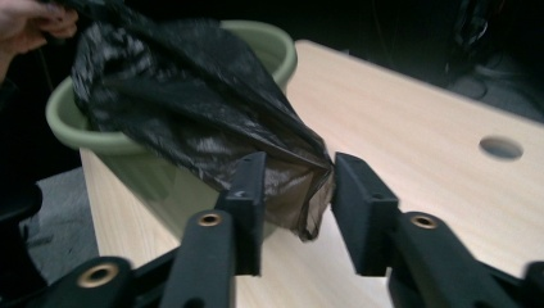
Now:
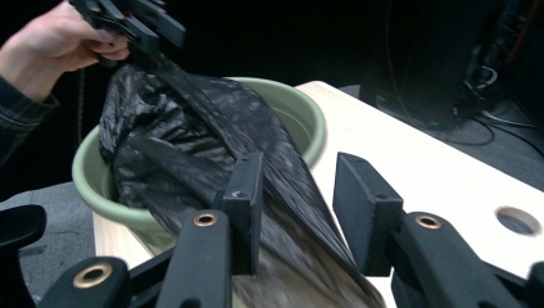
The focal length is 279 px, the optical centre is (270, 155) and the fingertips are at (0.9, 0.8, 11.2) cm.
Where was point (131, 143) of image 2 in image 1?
[104, 85]
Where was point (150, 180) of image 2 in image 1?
[127, 115]
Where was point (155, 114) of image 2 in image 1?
[125, 59]
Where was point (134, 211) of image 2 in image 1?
[106, 136]
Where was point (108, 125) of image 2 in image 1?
[80, 75]
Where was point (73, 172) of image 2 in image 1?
[47, 116]
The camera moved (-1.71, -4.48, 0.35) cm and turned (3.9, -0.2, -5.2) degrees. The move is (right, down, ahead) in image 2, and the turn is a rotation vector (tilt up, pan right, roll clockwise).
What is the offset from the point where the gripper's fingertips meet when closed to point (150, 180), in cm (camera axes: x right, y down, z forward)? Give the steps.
In image 1: (127, 115)
Lens distortion: small
With the camera's turn undone = (127, 115) rotated by (-3.9, 0.2, 5.2) degrees = (133, 122)
Parallax in y = 122 − 180 = -58 px
Pixels from centre = 122 − 155 = -33 px
Depth = (focal length × move down − pixels from centre × move ahead) / parallax = (279 × (-4.48) − (-33) × 0.35) / (-58) = (-1249.92 − (-11.55)) / (-58) = -1238.37 / (-58) = 21.4 cm
Right of the camera = (x − centre x) × depth / focal length = (150 − 270) × 21.4 / 279 = -9.2 cm
Down from the camera = (y − centre y) × depth / focal length = (180 − 155) × 21.4 / 279 = 1.9 cm
From the fingertips = (right, down, depth) − fingertips = (-9.2, 1.9, 21.4) − (0.9, 0.8, 11.2) = (-10.1, 1.1, 10.2) cm
If I closed now, would that point be between the fingertips? no
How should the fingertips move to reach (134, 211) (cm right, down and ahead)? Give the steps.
In image 1: (106, 136)
Lens distortion: small
With the camera's turn undone = (106, 136) rotated by (-3.9, 0.2, 5.2) degrees = (109, 140)
Parallax in y = 140 − 211 = -71 px
Pixels from centre = 140 − 155 = -15 px
Depth = (focal length × move down − pixels from centre × move ahead) / parallax = (279 × (-4.48) − (-15) × 0.35) / (-71) = (-1249.92 − (-5.25)) / (-71) = -1244.67 / (-71) = 17.5 cm
Right of the camera = (x − centre x) × depth / focal length = (134 − 270) × 17.5 / 279 = -8.5 cm
Down from the camera = (y − centre y) × depth / focal length = (211 − 155) × 17.5 / 279 = 3.5 cm
From the fingertips = (right, down, depth) − fingertips = (-8.5, 3.5, 17.5) − (0.9, 0.8, 11.2) = (-9.4, 2.7, 6.3) cm
If I closed now, would that point be between the fingertips? no
